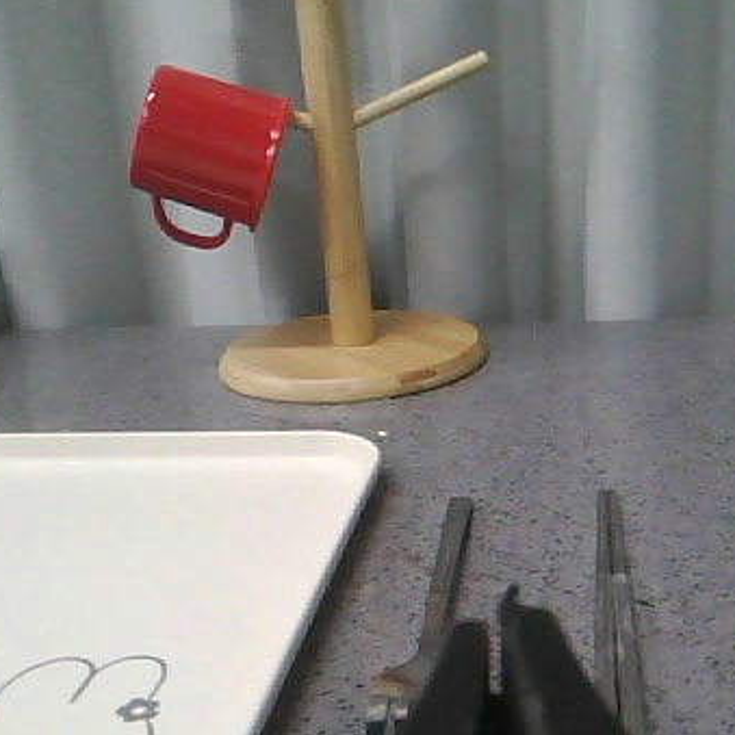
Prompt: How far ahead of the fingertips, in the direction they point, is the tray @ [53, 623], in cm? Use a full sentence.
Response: To be level with the tray @ [53, 623], the gripper must still advance 20.3cm.

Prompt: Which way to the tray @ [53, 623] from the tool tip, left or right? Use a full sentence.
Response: The lateral correction needed for the tray @ [53, 623] is to the left.

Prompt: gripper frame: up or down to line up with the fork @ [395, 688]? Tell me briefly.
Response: It's down.

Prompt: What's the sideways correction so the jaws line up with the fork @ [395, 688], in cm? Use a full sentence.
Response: Compared with the fingertips, the fork @ [395, 688] sits off to the side by 2.8cm to the left.

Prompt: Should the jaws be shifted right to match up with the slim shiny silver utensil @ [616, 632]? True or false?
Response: True.

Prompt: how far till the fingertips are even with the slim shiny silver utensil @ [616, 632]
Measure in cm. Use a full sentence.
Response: In the gripper's forward direction, the gap from the tips to the slim shiny silver utensil @ [616, 632] measures 18.8cm.

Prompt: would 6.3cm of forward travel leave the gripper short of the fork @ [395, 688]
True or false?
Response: True.

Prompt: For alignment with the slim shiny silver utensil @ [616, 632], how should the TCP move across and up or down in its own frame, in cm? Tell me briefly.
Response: Shift 3.7cm to the right and 11.2cm down.

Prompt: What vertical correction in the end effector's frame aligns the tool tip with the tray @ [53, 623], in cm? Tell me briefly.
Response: The gripper should go 11.9cm down.

